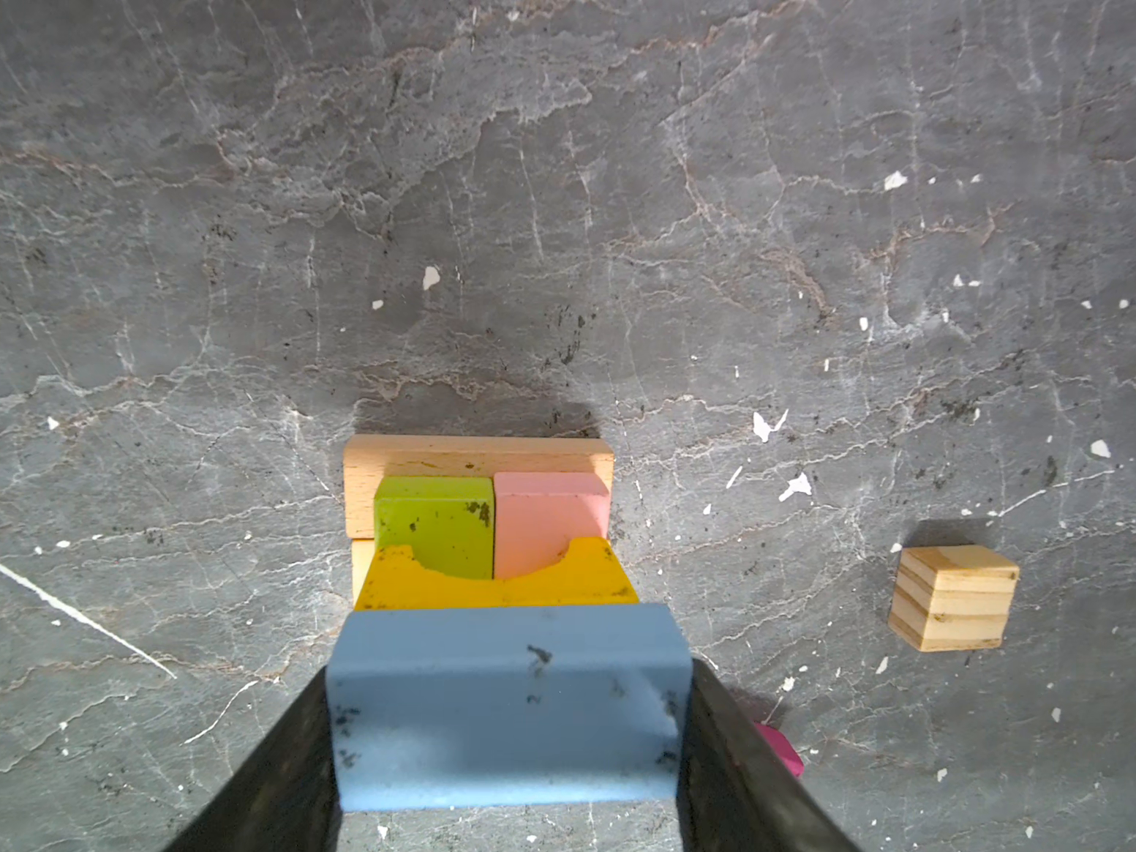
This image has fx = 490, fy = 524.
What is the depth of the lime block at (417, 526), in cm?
11.9
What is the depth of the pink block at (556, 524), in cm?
12.5
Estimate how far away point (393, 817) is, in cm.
17.8
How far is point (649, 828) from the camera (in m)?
0.190
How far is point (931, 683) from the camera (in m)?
0.187
